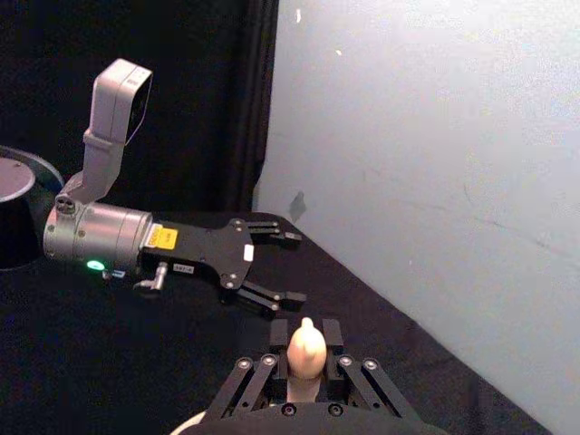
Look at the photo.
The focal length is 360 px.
Q: Need depth of pixel x=469, y=404 from the camera. In meters, please. Reply in plain English.
A: About 0.379 m from the camera.
Q: For the log: distance between pixel x=536, y=335 and pixel x=124, y=169 in meters? Reply in plain English.
A: That's roughly 0.863 m.
Q: What's the z-distance of pixel x=490, y=36 from the camera in meters? Reply in plain English.
A: 0.418 m.
Q: Pixel x=213, y=196 is it farther from camera than pixel x=536, y=335? Write 1 for yes and 0 for no.
A: 1
Q: Estimate the distance from the camera to pixel x=124, y=169. In meters, please. Reply in plain English.
A: 0.869 m from the camera.
Q: How far would I have to move to get from pixel x=469, y=404 to pixel x=401, y=20 in a straight line in meters? Reply in plain English.
A: Around 0.526 m.
